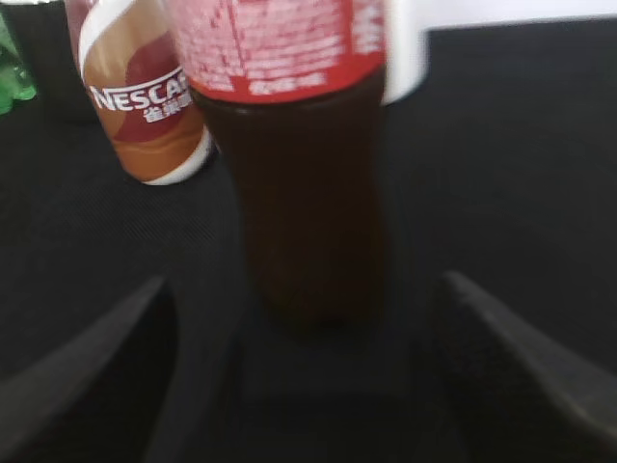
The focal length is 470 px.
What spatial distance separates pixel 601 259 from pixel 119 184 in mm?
226

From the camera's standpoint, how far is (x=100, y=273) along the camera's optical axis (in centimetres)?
20.8

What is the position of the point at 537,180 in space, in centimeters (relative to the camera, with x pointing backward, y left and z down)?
(-22.6, -10.8, -1.6)

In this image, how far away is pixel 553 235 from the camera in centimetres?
20.2

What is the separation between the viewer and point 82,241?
22.2cm

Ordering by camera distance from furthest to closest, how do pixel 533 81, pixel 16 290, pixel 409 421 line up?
pixel 533 81
pixel 16 290
pixel 409 421

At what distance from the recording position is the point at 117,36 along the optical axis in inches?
7.71

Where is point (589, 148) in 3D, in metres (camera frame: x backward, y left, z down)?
(-0.239, -0.139, -0.033)

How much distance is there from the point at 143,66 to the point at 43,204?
95 mm

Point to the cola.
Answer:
(308,193)

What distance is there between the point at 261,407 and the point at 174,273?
73 millimetres

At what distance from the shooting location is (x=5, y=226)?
0.769ft

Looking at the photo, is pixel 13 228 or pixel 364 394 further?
pixel 13 228

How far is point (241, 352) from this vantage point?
0.565ft

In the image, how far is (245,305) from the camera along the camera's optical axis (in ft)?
0.620

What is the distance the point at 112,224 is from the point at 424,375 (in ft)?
0.520

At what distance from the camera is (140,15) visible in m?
0.194
